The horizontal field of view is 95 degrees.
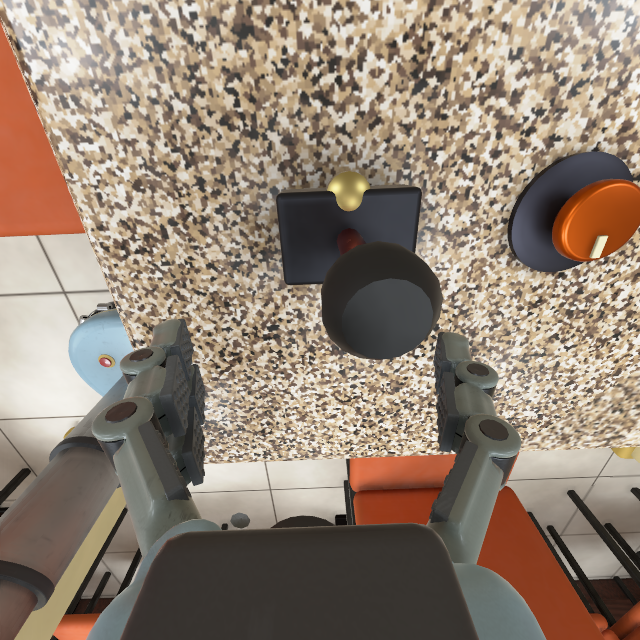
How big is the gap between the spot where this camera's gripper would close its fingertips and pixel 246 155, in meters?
0.159

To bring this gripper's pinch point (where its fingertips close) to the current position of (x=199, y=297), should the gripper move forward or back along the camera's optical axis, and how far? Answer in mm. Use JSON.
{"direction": "forward", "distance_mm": 117}

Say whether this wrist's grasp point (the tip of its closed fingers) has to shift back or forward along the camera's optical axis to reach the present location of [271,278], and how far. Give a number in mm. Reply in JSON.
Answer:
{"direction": "forward", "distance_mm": 110}

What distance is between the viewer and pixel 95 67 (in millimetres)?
186

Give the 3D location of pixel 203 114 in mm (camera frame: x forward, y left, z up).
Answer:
(199, 80, 141)

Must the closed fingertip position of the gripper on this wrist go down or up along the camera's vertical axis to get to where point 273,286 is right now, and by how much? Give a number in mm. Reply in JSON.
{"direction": "up", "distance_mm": 46}

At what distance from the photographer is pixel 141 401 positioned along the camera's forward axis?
85 mm

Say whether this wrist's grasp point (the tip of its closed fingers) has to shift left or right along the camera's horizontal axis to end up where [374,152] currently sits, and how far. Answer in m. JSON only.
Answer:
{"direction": "right", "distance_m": 0.042}

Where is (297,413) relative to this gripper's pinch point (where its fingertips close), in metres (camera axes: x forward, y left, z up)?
(0.185, 0.023, -0.090)

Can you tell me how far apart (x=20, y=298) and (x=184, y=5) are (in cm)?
133.8

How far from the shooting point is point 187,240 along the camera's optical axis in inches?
9.37

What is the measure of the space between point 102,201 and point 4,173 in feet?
1.239

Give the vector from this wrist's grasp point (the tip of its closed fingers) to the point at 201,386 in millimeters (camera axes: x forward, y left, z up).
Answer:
(2, 58, -17)

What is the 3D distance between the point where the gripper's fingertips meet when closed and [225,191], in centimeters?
15.4

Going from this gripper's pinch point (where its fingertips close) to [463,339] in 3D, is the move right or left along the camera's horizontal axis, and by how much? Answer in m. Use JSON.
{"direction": "right", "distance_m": 0.068}

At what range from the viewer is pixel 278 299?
0.866ft

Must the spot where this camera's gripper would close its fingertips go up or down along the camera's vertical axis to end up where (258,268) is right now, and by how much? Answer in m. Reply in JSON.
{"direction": "up", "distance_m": 0.061}

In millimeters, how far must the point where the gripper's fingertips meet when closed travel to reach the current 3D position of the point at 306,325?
133

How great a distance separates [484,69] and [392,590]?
0.270 m

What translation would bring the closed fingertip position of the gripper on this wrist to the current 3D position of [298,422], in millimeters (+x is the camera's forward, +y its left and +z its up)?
(192, 23, -103)
